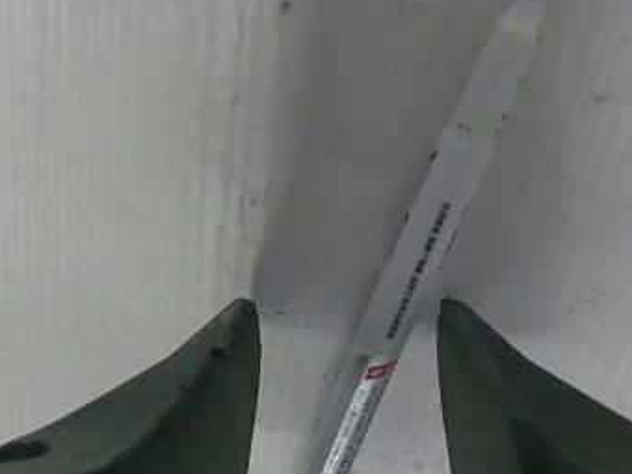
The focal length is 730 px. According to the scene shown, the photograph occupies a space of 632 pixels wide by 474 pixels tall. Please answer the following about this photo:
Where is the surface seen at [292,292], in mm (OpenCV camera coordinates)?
(-5, 12, 152)

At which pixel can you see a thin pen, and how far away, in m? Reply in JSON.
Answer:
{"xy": [437, 235], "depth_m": 0.142}

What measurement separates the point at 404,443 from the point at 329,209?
0.194 ft

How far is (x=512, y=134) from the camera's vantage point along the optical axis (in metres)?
0.13

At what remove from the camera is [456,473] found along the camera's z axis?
0.407 ft

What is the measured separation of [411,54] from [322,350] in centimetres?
6.6

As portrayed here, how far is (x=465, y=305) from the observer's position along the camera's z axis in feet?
0.45

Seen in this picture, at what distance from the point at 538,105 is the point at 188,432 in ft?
0.27

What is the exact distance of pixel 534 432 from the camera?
3.16 inches

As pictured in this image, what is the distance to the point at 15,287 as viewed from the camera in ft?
0.53

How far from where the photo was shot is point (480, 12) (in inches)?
4.88

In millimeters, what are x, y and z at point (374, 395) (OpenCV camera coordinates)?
(13, 35, 160)

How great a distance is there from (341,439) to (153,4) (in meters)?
0.10

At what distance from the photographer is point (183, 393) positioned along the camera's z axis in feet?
0.31

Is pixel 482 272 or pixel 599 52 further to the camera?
pixel 482 272

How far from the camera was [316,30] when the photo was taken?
130mm

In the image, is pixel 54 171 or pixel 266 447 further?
pixel 266 447

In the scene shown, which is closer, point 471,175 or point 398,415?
point 471,175
